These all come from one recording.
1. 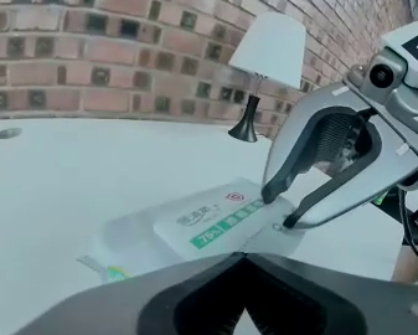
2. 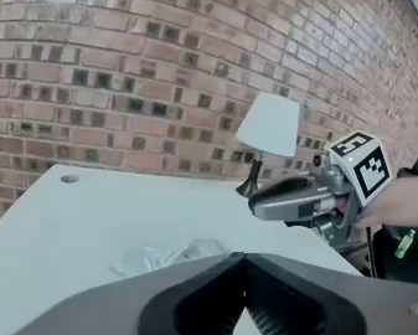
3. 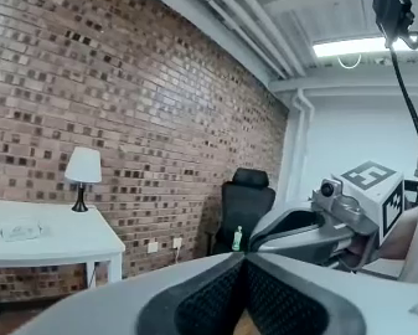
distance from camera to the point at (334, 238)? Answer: ~6.2 inches
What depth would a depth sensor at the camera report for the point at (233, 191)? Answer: ~65.9 inches
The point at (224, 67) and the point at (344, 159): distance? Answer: ~76.3 inches
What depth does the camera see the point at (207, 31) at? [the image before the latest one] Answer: ~20.5 inches
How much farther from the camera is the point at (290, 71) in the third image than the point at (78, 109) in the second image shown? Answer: 61.7 inches
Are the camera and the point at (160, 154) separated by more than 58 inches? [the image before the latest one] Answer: No
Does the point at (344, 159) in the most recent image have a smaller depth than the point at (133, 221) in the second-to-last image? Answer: No
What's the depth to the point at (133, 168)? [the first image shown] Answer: ~11.8 inches
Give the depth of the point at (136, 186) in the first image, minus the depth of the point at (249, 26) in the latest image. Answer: -47.2 inches
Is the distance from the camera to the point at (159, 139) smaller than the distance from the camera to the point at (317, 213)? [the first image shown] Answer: No
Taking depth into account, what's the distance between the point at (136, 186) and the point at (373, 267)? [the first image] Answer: ~14.5 inches
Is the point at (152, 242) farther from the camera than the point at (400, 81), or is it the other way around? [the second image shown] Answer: The point at (400, 81)
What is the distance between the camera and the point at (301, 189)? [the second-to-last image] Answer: ~10.1 inches
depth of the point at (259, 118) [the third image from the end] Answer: ~27.5 inches
